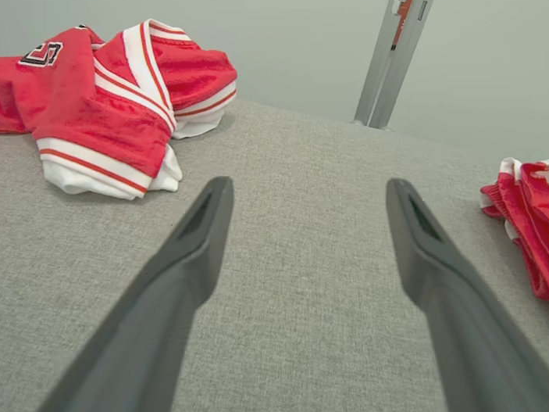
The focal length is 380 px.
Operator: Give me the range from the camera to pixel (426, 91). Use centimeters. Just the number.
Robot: 76.0
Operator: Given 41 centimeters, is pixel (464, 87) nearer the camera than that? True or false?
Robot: False
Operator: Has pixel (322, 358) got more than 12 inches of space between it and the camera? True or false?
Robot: False
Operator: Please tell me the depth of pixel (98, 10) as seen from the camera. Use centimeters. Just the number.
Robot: 72.1
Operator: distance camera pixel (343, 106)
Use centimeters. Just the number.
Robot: 79.7
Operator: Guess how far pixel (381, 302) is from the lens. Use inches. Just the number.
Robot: 9.8
